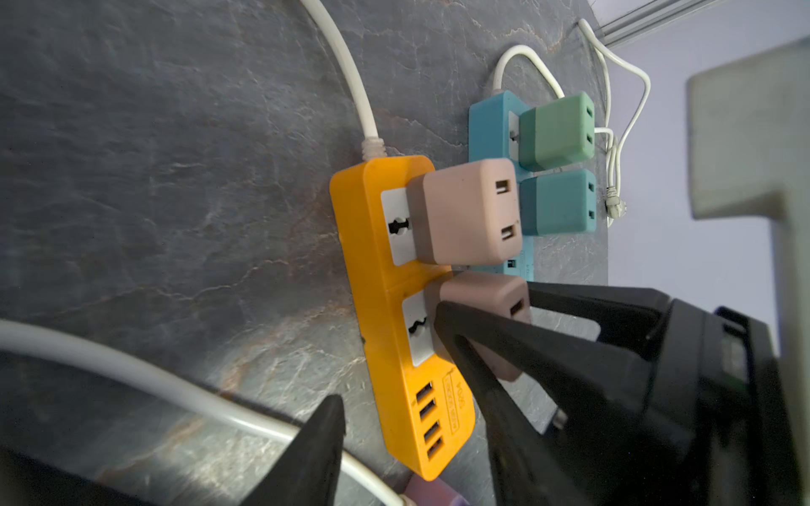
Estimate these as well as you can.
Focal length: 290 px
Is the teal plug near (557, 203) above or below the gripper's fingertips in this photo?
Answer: above
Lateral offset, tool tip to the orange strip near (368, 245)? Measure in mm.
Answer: 17 mm to the left
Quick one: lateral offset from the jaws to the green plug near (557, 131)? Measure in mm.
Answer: 106 mm to the right
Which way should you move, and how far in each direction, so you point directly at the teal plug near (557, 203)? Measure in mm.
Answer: 106 mm to the right; 24 mm up
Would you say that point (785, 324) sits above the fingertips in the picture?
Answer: yes
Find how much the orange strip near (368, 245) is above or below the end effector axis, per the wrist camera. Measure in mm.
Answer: 30 mm up
